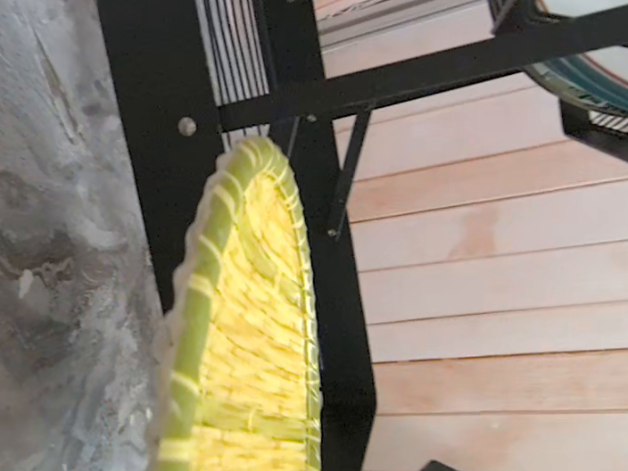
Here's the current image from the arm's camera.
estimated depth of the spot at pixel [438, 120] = 89.3cm.
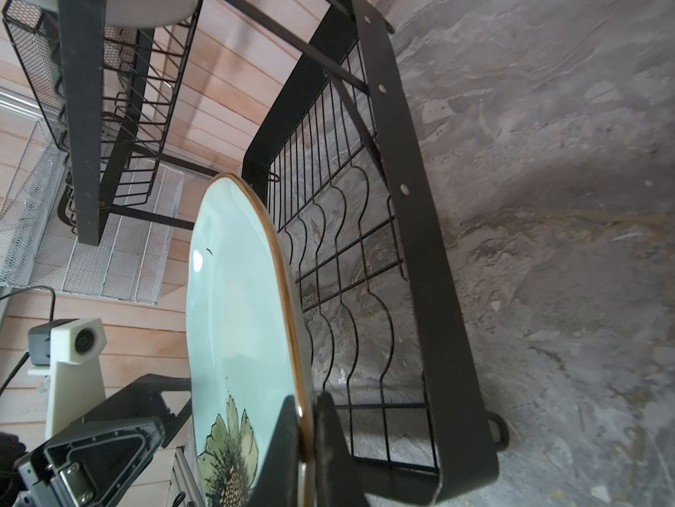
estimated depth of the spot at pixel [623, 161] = 15.8cm.
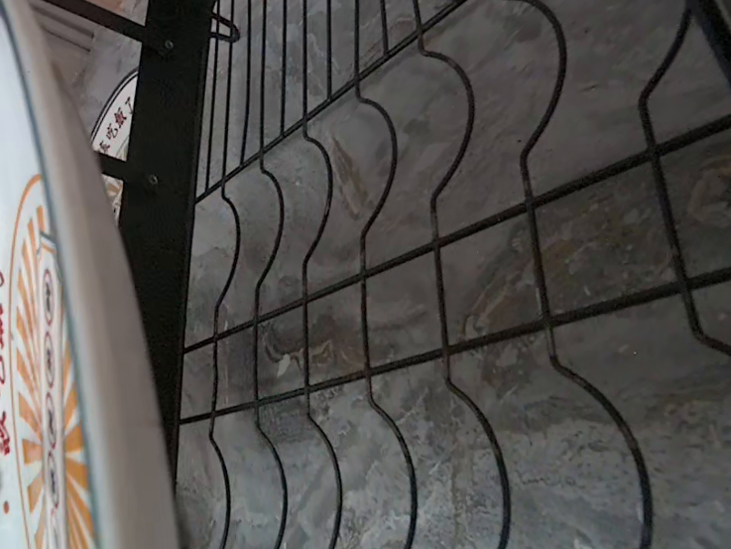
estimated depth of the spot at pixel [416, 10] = 31.9cm.
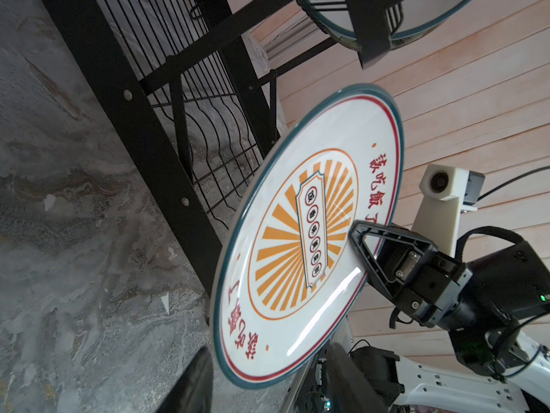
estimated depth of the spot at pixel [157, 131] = 21.8cm.
